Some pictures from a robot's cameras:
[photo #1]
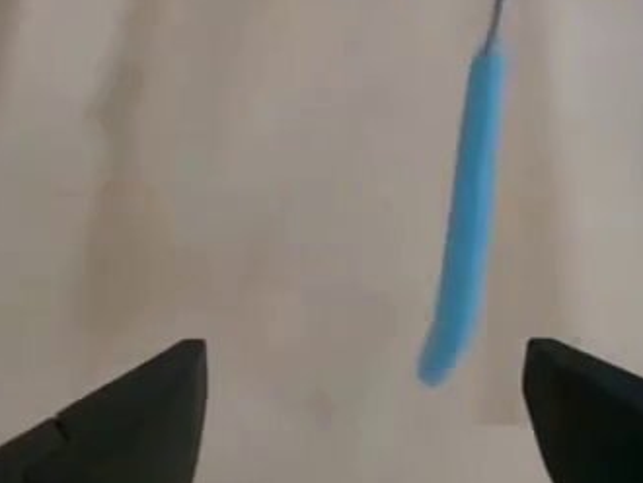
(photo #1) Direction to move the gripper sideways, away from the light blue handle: left.
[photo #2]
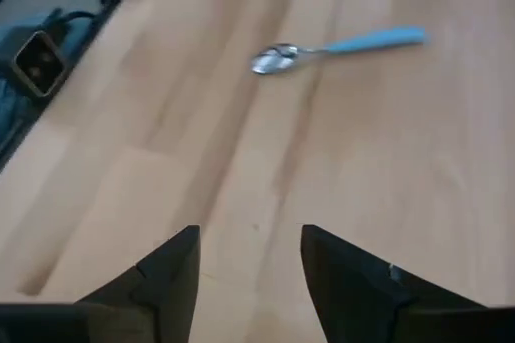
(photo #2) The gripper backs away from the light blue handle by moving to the left.
